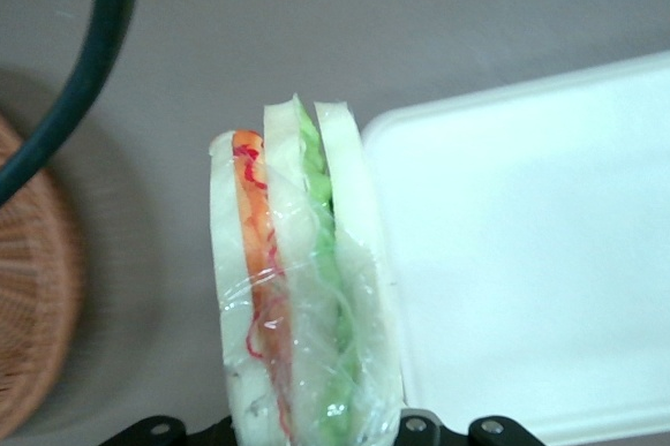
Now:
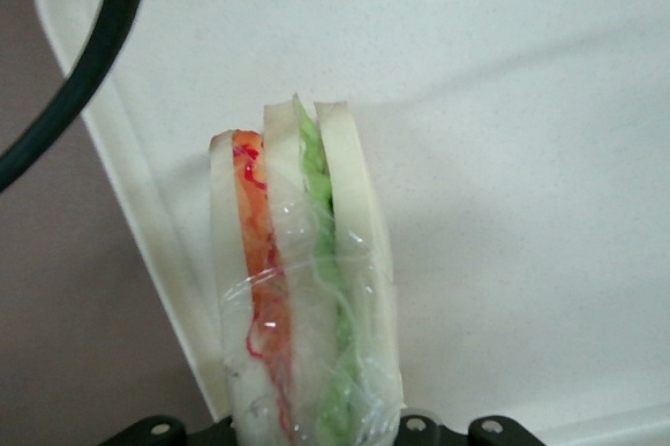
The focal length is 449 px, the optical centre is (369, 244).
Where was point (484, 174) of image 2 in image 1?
[574, 261]
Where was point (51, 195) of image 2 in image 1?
hidden
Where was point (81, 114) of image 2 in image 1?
hidden
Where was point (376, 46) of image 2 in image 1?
[526, 192]
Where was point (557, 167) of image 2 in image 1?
[613, 261]
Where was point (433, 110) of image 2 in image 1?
[551, 226]
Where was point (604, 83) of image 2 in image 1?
[641, 221]
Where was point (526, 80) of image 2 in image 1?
[600, 216]
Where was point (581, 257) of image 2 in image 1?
[623, 311]
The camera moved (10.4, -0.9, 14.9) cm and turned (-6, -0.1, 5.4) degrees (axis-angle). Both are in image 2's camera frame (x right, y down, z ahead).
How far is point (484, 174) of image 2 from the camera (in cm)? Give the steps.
Same point in image 1: (574, 261)
Lens distortion: small
Without the rotation = (574, 261) rotated by (6, 0.1, -5.4) degrees = (574, 194)
Parallax in x = 574 - 484 = 90 px
Pixels from centre = 574 - 369 = 205 px
Depth = (focal length * move right - pixels from centre * move ahead) / parallax = (449 * 10.4 - 205 * 14.9) / 90 = (4669.6 - 3054.5) / 90 = 1615.1 / 90 = 17.9 cm
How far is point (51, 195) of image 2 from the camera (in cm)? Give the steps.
Same point in image 1: hidden, so can't triangulate
Depth ≈ 18.4 cm
